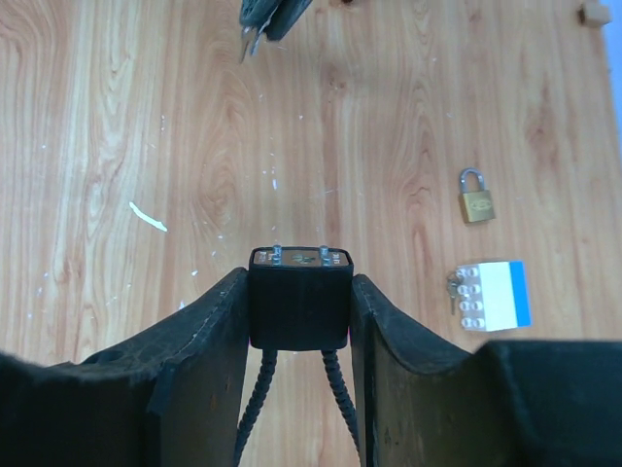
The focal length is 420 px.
range to pixel (520, 238):
0.461 m.
pixel (106, 53) ↔ pixel (585, 126) distance:
0.564 m.
distance pixel (10, 122) to pixel (520, 238):
0.483 m.
greater camera distance (pixel (187, 299), pixel (585, 126)):
Pixel (585, 126).
farther from lens, pixel (10, 122) or pixel (417, 241):
Pixel (417, 241).
